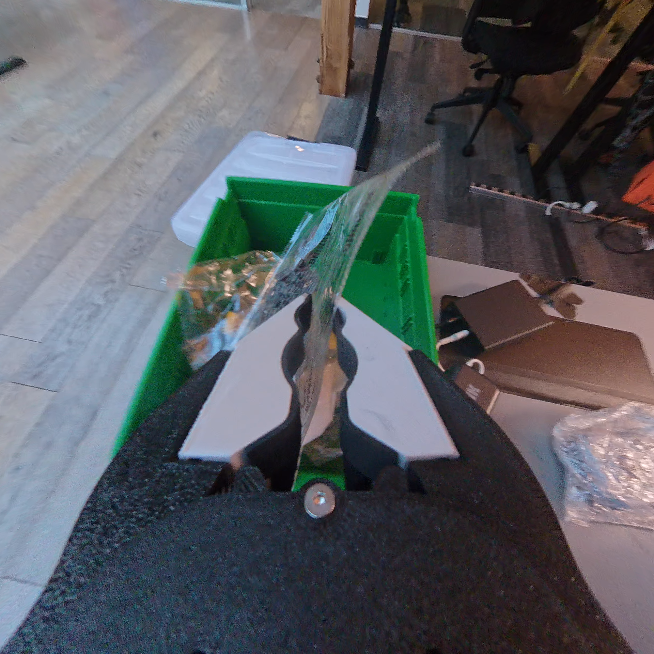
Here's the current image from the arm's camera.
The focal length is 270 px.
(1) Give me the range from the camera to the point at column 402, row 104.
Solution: About 1.94 m
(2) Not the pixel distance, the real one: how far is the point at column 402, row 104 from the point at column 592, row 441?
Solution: About 2.40 m
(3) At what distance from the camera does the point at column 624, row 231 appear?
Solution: About 1.47 m
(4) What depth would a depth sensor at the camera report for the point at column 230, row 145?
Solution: About 1.59 m
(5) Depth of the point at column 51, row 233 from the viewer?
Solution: About 1.22 m
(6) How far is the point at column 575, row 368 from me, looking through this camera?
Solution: About 0.33 m
